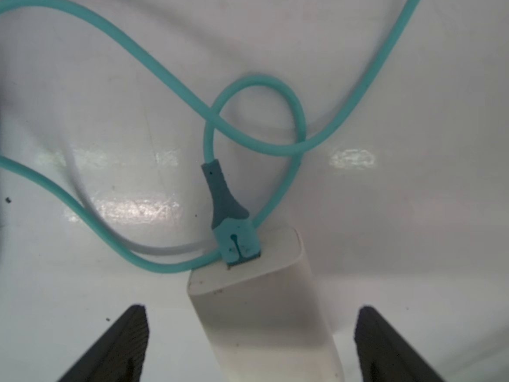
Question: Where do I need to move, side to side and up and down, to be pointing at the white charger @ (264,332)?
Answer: 0.2 in to the right, 0.4 in down.

